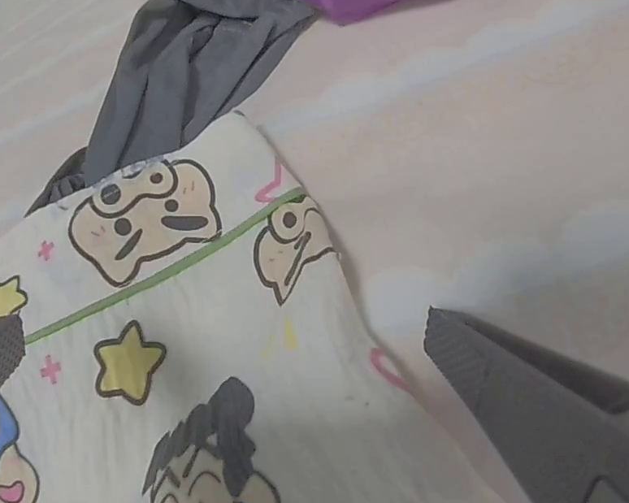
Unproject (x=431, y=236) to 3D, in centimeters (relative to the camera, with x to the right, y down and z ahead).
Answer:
(3.3, -0.3, 12.3)

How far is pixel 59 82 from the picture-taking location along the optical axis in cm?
24.8

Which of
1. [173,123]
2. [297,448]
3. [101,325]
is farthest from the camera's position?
[173,123]

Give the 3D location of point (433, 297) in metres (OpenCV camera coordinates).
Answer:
(0.032, 0.013, 0.117)

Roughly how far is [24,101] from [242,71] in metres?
0.217

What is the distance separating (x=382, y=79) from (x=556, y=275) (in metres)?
0.089

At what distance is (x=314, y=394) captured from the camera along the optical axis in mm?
105

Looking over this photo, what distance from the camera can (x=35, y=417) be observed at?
10.8 centimetres

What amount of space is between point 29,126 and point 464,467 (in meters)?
0.297

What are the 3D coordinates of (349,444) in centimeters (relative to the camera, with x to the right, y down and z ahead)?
(0.9, 4.4, 9.8)

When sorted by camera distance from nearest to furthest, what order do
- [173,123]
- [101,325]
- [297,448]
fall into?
[297,448] → [101,325] → [173,123]

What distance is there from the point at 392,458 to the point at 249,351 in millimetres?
47

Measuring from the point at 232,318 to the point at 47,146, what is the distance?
178 millimetres

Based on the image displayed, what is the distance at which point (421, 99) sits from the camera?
0.140 m

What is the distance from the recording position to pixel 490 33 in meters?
0.139

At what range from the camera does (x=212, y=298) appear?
0.132m

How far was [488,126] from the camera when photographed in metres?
0.128

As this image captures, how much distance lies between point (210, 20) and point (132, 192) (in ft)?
0.331

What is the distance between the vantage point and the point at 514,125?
0.410 ft

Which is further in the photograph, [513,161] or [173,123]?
[173,123]

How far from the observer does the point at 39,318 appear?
11.7 centimetres

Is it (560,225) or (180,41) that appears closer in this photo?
(560,225)

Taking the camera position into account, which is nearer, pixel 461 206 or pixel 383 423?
pixel 383 423
